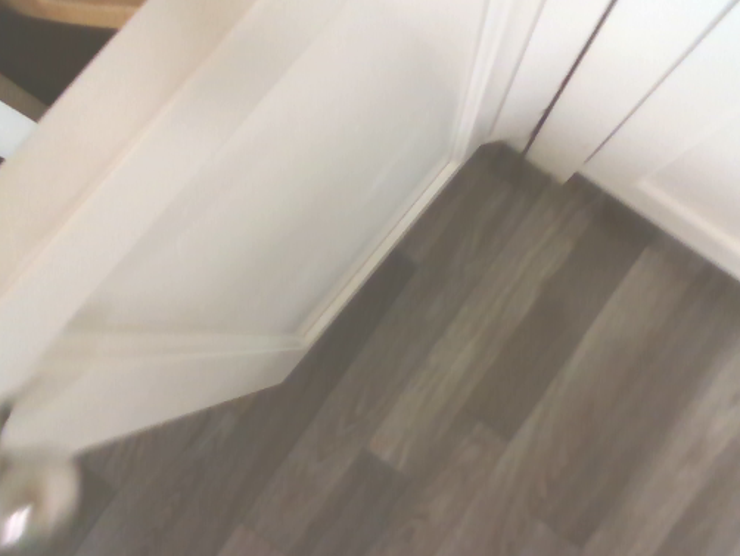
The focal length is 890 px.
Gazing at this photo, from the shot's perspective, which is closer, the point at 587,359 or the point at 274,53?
the point at 274,53

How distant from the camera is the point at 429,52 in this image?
0.437 m

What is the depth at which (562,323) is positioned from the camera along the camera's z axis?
3.260 ft

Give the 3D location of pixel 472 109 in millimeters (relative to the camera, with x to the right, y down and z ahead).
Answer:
(78, -127, 679)

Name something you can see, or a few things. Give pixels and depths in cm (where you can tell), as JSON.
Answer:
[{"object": "door panel", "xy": [258, 199]}, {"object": "knob", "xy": [19, 506], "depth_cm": 23.0}]

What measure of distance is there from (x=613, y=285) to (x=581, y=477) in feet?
0.709

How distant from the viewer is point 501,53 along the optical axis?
59.2 centimetres

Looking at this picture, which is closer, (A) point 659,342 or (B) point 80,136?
(B) point 80,136

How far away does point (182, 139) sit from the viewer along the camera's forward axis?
0.218m

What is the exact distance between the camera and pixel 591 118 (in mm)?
786

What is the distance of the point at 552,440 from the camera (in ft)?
3.235

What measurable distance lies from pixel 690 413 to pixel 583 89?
428 millimetres

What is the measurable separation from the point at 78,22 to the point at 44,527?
439 mm

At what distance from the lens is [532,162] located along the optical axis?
1.005 m

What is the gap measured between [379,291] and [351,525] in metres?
0.262

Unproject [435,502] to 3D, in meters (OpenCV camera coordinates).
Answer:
(0.073, 0.249, 0.987)

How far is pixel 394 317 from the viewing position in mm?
1001
